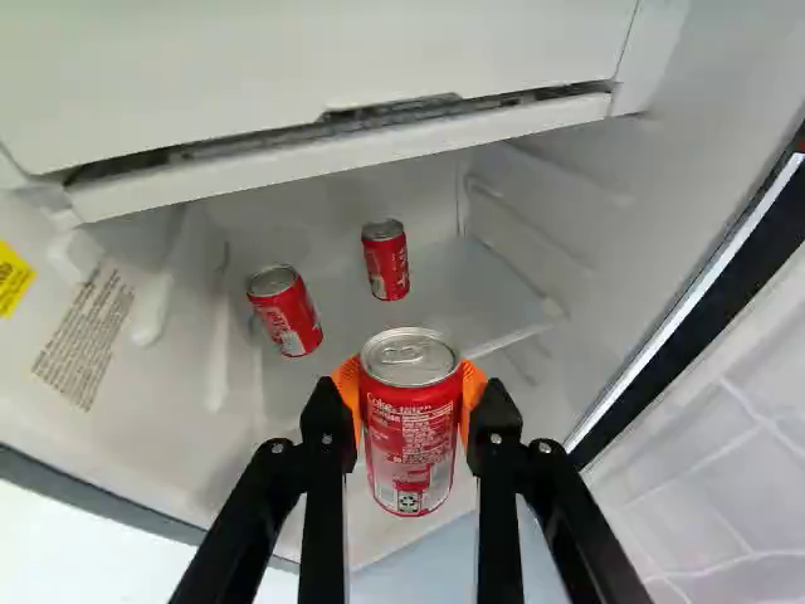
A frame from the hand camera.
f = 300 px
The camera is separated from the red can seen at (x=278, y=295) by 30.4 cm.
Along its longest axis, the red can seen at (x=278, y=295) measures 10.6 cm.
The red can seen at (x=278, y=295) has a width of 5.3 cm.
